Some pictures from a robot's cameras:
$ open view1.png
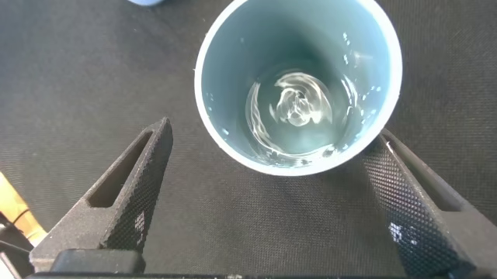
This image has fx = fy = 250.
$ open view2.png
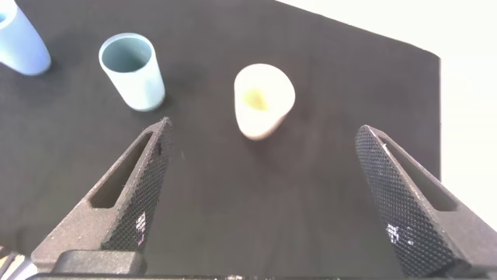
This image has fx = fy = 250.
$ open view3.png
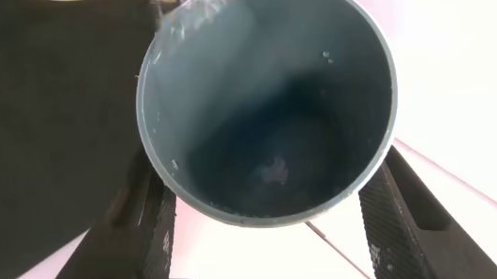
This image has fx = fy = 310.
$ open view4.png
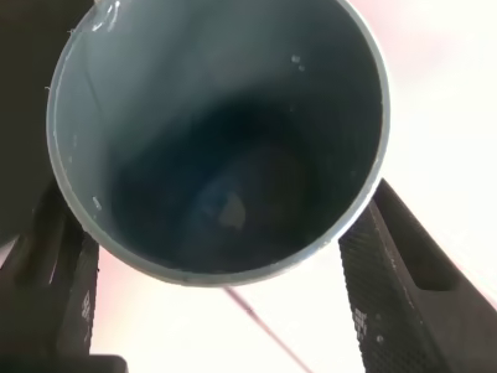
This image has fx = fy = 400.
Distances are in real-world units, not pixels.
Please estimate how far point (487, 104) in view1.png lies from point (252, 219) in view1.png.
about 17.2 centimetres
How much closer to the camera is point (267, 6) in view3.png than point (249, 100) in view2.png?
28.6 centimetres
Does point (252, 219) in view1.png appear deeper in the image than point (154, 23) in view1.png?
nope
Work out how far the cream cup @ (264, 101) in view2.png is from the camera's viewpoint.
about 38.7 centimetres
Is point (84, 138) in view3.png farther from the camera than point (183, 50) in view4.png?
yep
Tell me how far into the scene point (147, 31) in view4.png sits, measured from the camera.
about 9.5 centimetres
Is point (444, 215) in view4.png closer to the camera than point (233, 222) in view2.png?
nope
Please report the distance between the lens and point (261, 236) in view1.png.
about 18.7 centimetres
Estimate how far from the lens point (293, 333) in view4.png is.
about 35.8 centimetres
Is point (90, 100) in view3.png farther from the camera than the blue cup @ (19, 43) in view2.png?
nope
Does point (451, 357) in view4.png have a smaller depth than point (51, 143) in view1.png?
yep
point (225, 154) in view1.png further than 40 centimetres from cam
nope
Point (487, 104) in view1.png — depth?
about 15.8 centimetres
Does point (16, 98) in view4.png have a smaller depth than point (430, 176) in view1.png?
nope
